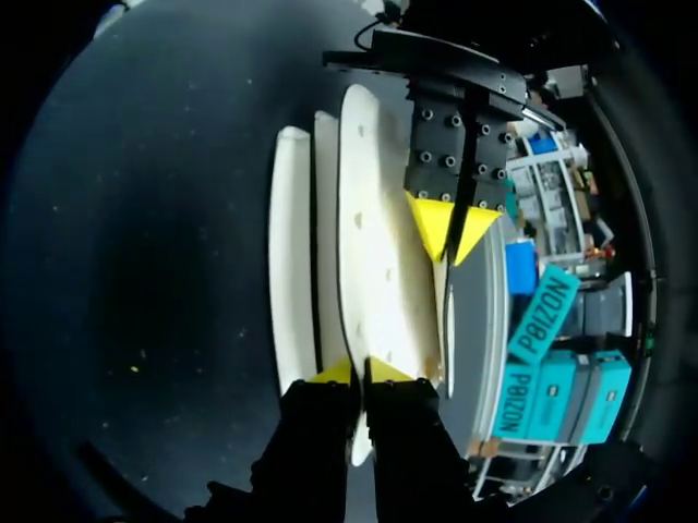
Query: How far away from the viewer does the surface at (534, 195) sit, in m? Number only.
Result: 1.984
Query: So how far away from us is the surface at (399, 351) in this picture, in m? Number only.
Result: 0.142
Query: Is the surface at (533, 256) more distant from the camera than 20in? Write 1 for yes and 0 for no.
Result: 1
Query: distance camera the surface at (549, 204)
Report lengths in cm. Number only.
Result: 186.6
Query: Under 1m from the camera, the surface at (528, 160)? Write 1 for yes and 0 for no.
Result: 0
